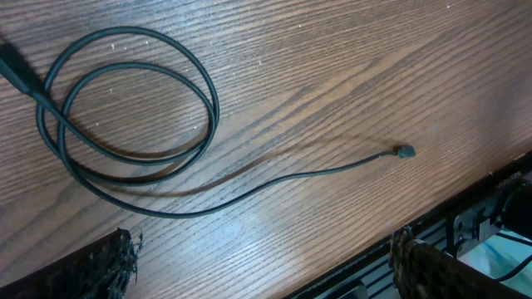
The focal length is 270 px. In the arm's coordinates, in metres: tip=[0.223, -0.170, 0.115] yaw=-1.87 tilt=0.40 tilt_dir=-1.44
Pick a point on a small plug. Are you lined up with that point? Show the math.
Small plug: at (405, 151)
Where the gripper would land: (207, 149)
Offset right in the picture ~ 0.202 m
Offset up in the picture ~ -0.020 m
Picture right, in the arm's axes = (cos(yaw), sin(yaw)) = (cos(-1.87), sin(-1.87)) = (-0.295, -0.956)
Picture up, in the arm's axes = (-sin(yaw), cos(yaw)) = (0.956, -0.295)
Move = offset right * picture right + offset up * picture up = 0.202 * (-0.295, -0.956) + (-0.020) * (0.956, -0.295) = (-0.079, -0.187) m
Goal = tip + move = (0.223, -0.170) + (-0.079, -0.187) = (0.144, -0.357) m
Distance to move = sqrt((-0.079)**2 + (-0.187)**2) = 0.203 m
Lined up (within 0.02 m)? 0.203 >= 0.02, so no
